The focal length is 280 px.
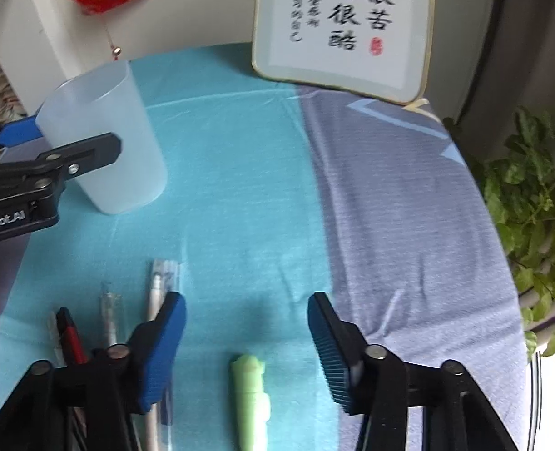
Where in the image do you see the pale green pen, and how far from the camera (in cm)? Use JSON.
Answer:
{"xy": [251, 409], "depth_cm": 11.3}

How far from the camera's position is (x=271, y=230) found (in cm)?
18.1

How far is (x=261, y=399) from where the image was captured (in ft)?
0.384

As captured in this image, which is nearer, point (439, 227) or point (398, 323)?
point (398, 323)

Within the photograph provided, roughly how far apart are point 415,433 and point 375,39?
1.074 ft

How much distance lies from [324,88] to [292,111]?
6.0cm

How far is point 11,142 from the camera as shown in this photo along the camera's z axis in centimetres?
25.7

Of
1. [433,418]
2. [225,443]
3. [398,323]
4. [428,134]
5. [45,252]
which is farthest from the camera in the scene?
[428,134]

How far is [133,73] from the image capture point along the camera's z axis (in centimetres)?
33.1

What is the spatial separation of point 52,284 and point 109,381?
15.5cm

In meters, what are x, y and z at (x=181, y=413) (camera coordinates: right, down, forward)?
(-0.048, 0.100, 0.117)

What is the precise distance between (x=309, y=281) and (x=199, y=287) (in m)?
0.065

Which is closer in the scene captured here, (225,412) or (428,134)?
(225,412)

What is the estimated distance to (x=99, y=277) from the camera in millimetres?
161

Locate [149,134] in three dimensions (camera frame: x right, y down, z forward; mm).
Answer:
(-86, -63, 169)

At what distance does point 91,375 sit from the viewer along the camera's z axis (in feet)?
0.192

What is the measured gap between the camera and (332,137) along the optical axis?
0.231 metres

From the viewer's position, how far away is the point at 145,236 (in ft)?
0.588
